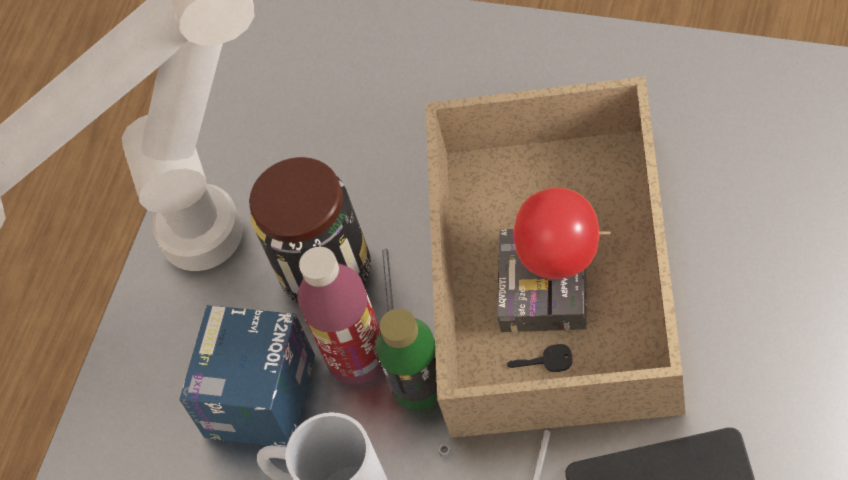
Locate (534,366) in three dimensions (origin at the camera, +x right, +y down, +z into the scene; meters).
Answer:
(0.096, 0.110, 1.486)

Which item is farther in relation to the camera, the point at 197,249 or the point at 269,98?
the point at 269,98

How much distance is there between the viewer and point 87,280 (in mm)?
2483

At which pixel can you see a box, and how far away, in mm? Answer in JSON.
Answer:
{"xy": [248, 375], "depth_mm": 1439}

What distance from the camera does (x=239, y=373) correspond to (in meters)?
1.442

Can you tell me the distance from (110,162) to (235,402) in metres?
1.227

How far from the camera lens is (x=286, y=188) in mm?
1470

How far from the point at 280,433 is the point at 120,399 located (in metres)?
0.171

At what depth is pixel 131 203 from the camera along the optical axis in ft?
8.337

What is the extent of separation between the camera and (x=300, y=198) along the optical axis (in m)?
1.462

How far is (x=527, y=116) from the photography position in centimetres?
156.8

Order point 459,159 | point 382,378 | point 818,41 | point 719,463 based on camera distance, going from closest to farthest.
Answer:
point 719,463, point 382,378, point 459,159, point 818,41

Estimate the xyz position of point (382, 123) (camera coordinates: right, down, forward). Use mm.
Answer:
(-40, -112, 1649)

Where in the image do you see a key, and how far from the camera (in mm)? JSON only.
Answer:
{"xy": [549, 359], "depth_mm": 1483}

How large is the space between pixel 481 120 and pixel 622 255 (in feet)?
0.592

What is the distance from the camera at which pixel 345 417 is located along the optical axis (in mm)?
1375

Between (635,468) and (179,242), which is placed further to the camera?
(179,242)

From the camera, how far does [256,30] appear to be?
5.691ft

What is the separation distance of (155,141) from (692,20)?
4.197ft
